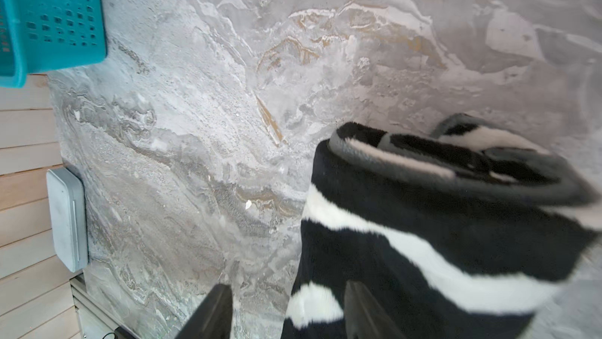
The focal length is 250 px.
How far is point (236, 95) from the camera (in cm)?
26.6
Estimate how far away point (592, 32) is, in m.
0.138
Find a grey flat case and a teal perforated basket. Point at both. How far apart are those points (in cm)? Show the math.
Grey flat case: at (67, 220), depth ≈ 49.6 cm
Teal perforated basket: at (23, 1), depth ≈ 26.8 cm
Offset across the image ≈ 31.7 cm
Depth offset = 49.6 − 26.8 = 22.8 cm
Distance = √(offset across the image² + depth offset²) = √(31.7² + 22.8²) = 39.0 cm
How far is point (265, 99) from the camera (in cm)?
24.9
